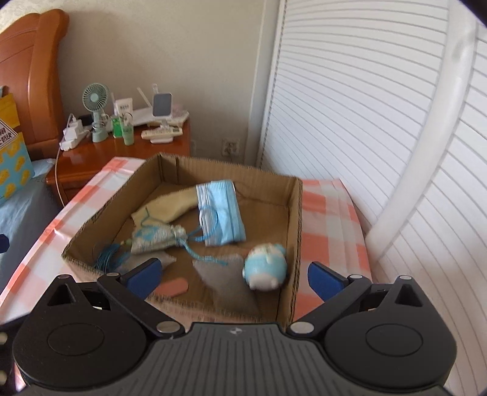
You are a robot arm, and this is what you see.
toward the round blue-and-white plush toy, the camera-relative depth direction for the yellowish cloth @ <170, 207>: closer
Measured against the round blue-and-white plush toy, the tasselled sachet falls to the left in the image.
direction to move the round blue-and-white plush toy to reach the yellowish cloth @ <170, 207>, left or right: left
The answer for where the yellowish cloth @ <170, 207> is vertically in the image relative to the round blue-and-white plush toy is up.
